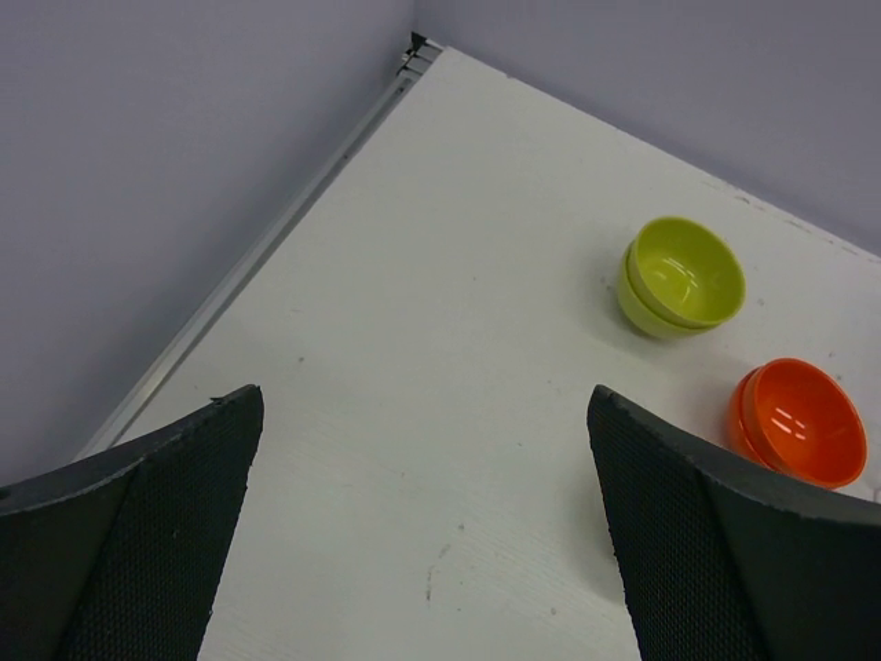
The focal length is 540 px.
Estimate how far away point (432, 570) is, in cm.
40.6
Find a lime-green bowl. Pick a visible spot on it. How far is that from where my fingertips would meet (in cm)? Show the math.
Where the fingertips would meet: pixel (419, 423), depth: about 14.8 cm
Lime-green bowl: pixel (686, 274), depth: about 53.7 cm
Ahead = object depth - fingertip depth = 53.7 - 14.8 = 38.9 cm
Right of the fingertips: about 24.6 cm
Down from the fingertips: about -8.5 cm
Total distance = sqrt(ahead^2 + right^2 + down^2) = sqrt(38.9^2 + 24.6^2 + (-8.5)^2) = 46.8 cm
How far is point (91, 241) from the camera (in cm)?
35.9
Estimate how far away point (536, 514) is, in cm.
43.9
